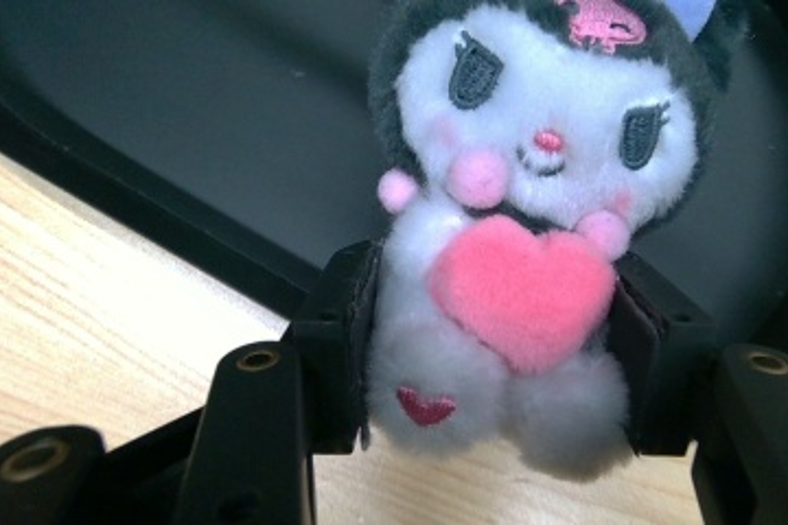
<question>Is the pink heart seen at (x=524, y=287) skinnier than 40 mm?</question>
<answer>Yep</answer>
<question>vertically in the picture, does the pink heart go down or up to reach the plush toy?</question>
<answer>Up</answer>
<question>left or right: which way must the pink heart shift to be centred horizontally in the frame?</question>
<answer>Left</answer>
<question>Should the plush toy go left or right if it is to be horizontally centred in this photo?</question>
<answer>Left</answer>
